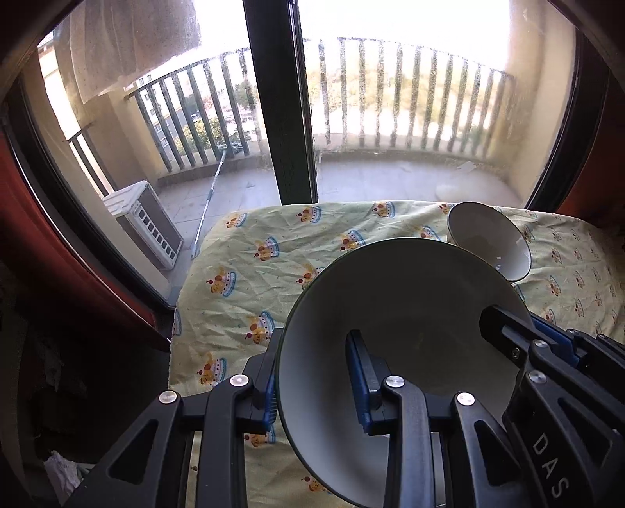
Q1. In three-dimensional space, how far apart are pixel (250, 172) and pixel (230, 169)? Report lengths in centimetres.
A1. roughly 22.2cm

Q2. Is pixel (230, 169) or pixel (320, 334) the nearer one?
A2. pixel (320, 334)

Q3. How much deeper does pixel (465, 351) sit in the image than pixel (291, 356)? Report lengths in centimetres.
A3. roughly 2.3cm

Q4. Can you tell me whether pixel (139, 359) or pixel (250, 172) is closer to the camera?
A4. pixel (139, 359)

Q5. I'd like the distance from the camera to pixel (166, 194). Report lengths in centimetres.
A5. roughly 174.4cm

